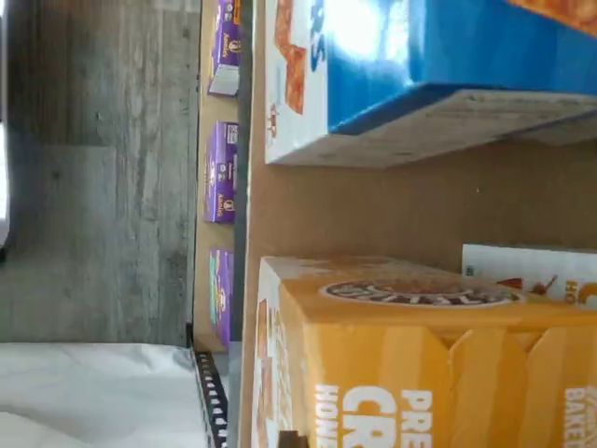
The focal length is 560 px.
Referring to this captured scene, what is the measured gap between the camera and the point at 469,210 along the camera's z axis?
357 millimetres

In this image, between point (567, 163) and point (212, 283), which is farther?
point (212, 283)

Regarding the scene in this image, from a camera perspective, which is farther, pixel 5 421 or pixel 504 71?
pixel 5 421

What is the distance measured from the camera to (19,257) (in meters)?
0.959

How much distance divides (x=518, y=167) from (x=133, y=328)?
810mm

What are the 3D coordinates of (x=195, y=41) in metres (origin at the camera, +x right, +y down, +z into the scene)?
(-0.201, -0.348, 1.023)

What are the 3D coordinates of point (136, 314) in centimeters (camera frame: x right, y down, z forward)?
(-30.4, 14.3, 100.9)

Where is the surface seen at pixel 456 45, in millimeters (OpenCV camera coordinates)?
(32, -41, 122)

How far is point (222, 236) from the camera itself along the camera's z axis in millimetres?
967

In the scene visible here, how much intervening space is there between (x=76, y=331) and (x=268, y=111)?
80.7 centimetres

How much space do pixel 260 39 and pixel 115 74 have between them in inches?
29.73

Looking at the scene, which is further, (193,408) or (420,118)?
(193,408)

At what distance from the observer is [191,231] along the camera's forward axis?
3.378 ft

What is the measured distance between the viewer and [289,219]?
331mm

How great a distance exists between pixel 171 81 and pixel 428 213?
780 millimetres

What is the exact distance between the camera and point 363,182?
340 mm

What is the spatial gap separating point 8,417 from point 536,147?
87.9cm

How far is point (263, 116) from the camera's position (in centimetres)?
32.6

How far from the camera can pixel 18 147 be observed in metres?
0.956

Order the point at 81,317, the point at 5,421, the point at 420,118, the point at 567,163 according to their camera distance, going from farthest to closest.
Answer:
the point at 81,317, the point at 5,421, the point at 567,163, the point at 420,118

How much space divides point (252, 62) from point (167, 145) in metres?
0.709

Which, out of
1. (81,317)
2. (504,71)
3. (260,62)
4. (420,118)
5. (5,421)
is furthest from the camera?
(81,317)

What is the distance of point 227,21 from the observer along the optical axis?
2.513ft
